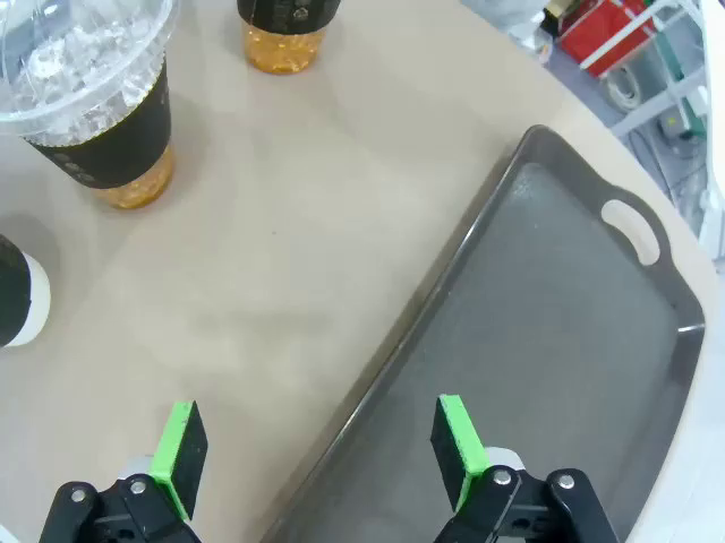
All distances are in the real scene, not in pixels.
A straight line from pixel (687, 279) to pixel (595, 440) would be 22.5cm long.
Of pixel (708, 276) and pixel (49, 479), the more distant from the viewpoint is pixel (708, 276).
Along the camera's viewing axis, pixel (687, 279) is 35.6cm out.
